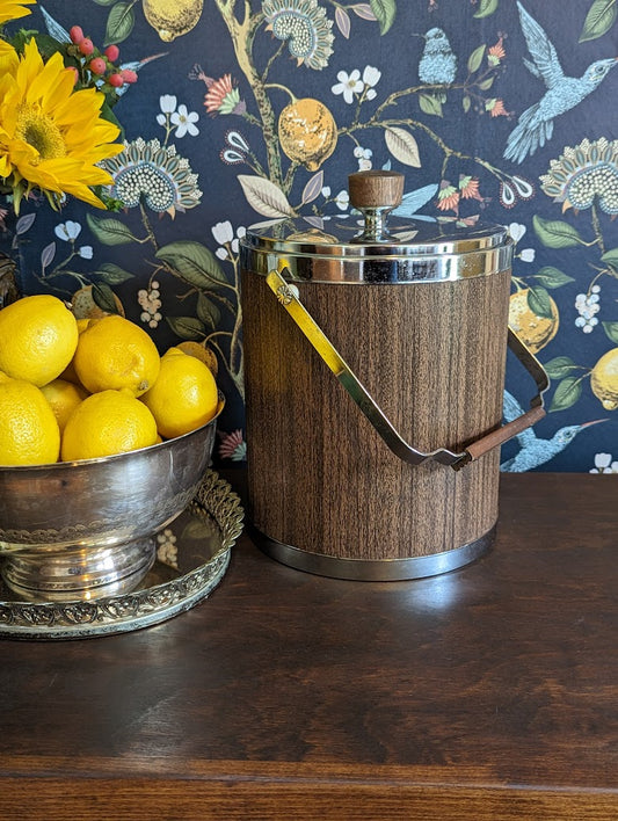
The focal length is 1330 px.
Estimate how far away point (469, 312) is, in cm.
95.5
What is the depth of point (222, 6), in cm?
110.9
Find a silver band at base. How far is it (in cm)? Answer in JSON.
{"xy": [373, 565], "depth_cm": 99.4}
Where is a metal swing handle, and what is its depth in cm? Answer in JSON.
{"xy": [375, 409], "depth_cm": 92.2}
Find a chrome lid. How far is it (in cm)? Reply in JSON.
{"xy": [376, 244], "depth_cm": 92.3}
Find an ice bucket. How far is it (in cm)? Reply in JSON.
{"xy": [377, 387], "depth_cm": 94.9}
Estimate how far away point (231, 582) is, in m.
1.01
